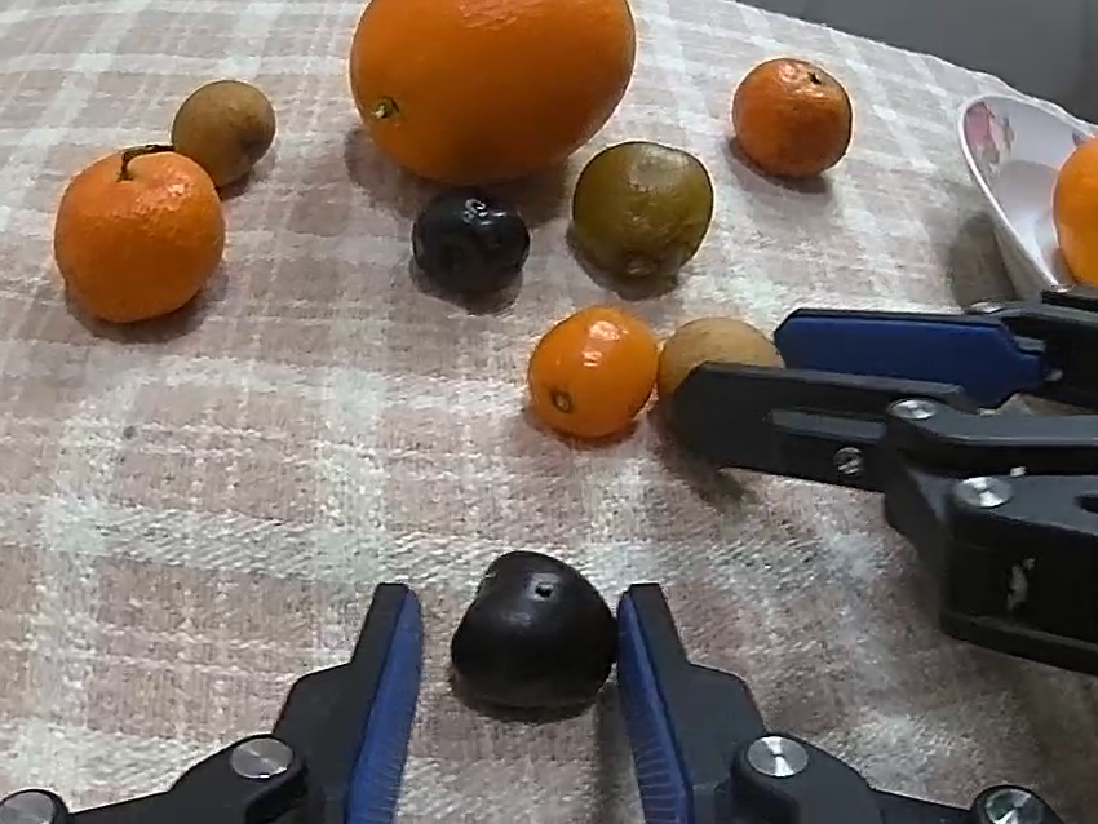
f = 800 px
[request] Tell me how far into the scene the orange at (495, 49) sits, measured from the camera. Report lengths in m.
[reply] Approx. 0.156 m
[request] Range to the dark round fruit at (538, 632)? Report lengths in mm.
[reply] Approx. 111 mm
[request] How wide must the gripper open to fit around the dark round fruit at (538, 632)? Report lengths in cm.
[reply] Approx. 2.3 cm
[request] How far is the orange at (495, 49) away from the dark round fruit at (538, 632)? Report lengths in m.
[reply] Approx. 0.117 m
